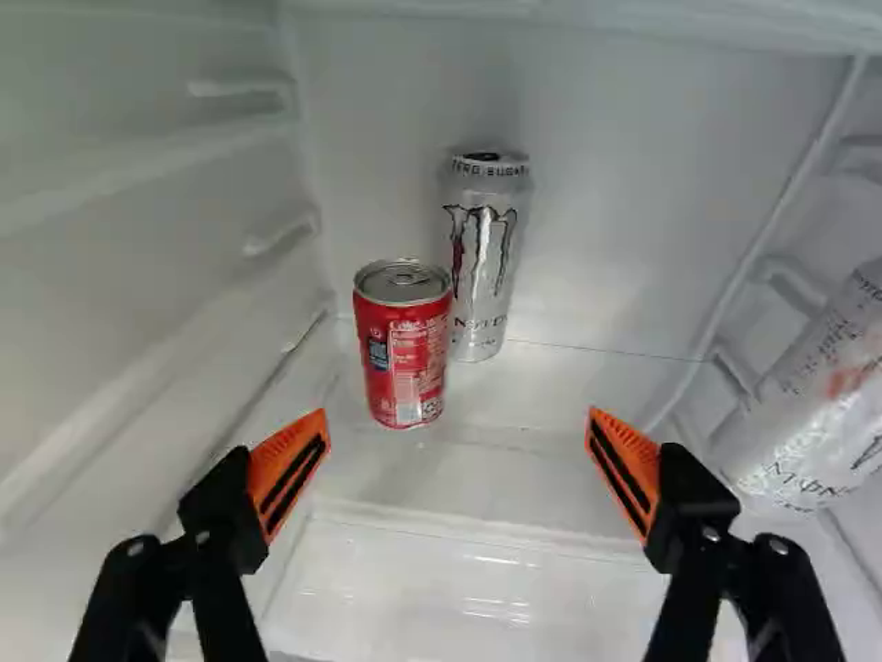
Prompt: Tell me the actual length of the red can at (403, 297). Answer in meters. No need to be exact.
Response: 0.11 meters

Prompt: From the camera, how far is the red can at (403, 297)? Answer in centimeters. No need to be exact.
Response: 17 centimeters

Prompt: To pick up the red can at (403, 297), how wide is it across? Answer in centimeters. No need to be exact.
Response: 5 centimeters

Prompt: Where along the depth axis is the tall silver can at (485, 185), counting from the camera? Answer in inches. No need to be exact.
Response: 8 inches

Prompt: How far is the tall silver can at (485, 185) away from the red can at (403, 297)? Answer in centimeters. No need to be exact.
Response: 9 centimeters

